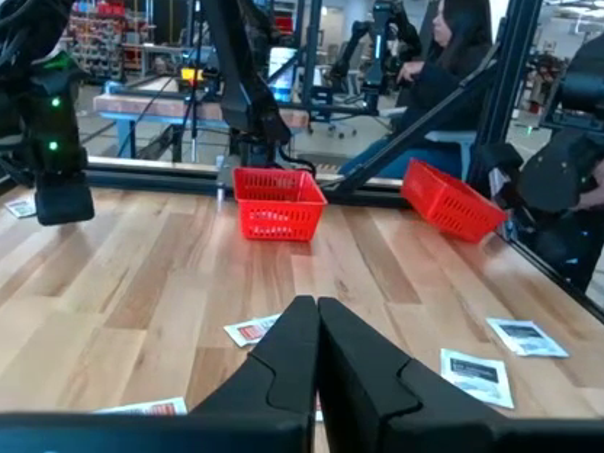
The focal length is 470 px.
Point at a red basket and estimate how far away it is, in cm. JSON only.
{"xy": [294, 218], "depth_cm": 60.2}
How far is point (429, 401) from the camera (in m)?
0.061
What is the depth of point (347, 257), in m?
0.583
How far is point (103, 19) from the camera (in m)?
3.659
